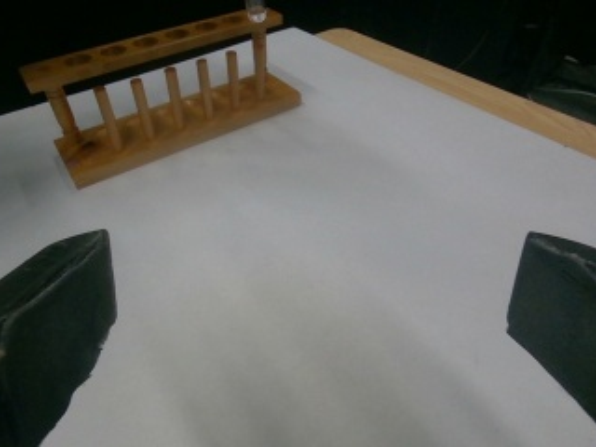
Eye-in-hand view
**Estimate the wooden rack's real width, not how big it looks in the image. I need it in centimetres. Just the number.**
10.4

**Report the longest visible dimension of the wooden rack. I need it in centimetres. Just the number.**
19.9

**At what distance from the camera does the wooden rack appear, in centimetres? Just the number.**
36.2

